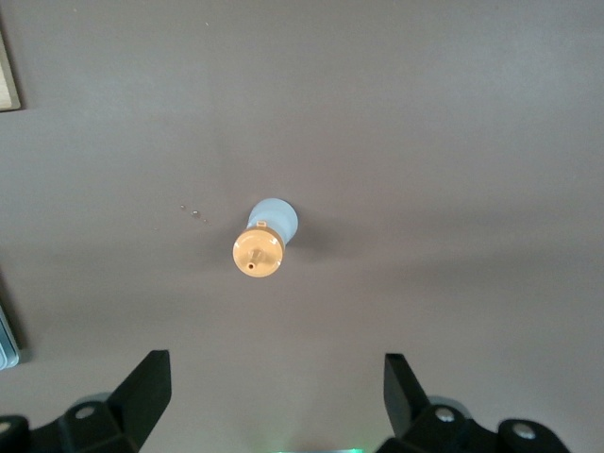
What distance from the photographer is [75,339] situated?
23.54 inches

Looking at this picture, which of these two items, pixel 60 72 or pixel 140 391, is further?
pixel 60 72

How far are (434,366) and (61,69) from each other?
27.97 inches

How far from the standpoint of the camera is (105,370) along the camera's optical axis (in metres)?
0.610

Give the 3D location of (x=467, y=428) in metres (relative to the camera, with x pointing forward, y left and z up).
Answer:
(0.101, -0.046, -0.056)

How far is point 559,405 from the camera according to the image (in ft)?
1.971

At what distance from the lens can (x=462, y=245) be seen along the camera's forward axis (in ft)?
1.777

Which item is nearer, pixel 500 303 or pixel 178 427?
pixel 500 303

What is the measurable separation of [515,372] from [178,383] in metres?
0.557

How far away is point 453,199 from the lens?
20.70 inches

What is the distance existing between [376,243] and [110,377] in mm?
496

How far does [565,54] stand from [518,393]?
1.693 ft

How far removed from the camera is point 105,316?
58.7 cm

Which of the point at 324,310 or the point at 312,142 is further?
the point at 324,310

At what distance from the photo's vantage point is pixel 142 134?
1.698 feet

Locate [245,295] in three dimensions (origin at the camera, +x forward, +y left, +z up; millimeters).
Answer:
(571, 92, -106)

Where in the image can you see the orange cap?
(258,254)

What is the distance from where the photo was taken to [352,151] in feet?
1.689
